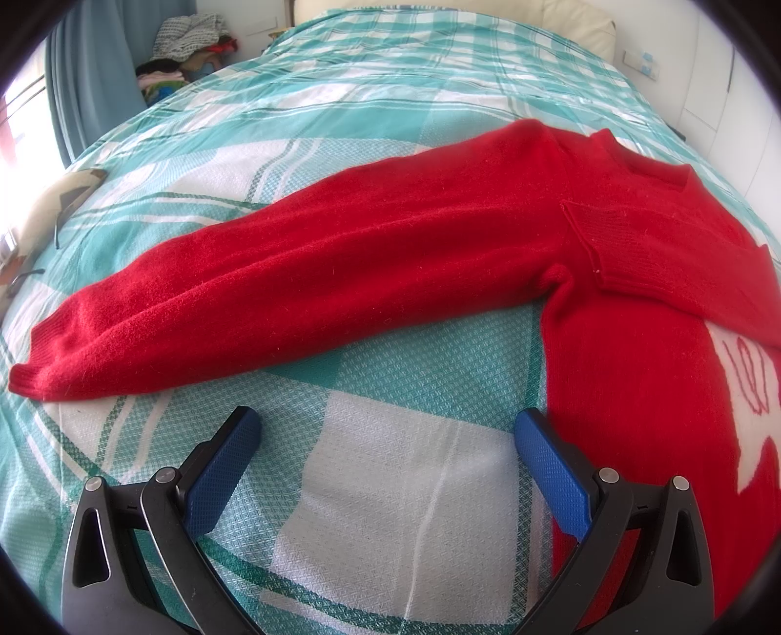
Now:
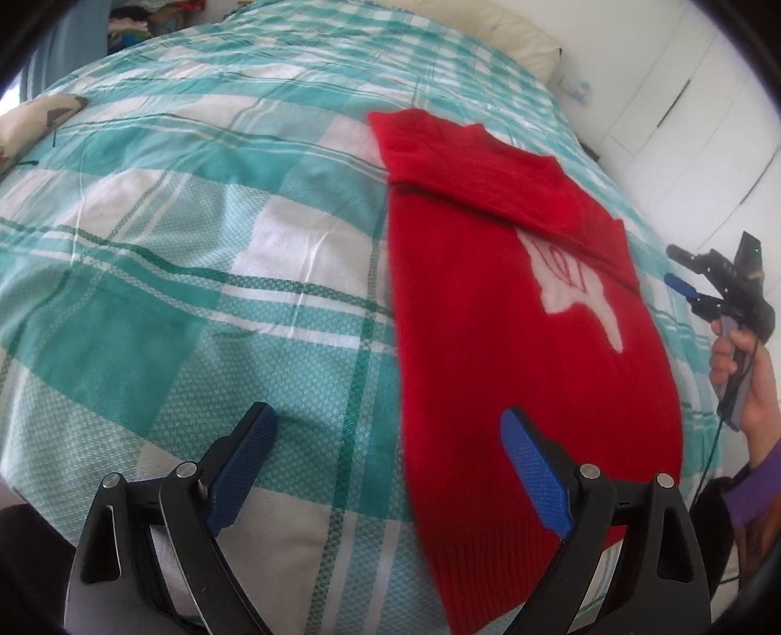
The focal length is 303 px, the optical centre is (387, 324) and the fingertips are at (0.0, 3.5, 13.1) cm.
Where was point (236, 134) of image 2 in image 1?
[258, 209]
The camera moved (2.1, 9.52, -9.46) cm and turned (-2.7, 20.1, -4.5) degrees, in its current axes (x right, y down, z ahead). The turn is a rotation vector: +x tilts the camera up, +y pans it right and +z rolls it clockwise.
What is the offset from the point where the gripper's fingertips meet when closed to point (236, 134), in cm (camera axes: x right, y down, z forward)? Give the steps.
Same point in image 1: (258, 209)
Lens distortion: too large to triangulate
Depth by eye ≈ 20.9 cm
Right of the camera ≈ -13.7 cm
Down from the camera ≈ -17.3 cm
Offset = (right, down, depth) - fingertips = (-13.7, -17.3, 20.9) - (0.0, 3.5, 13.1) = (-13.7, -20.8, 7.8) cm
If I closed now, would that point be between the fingertips? no
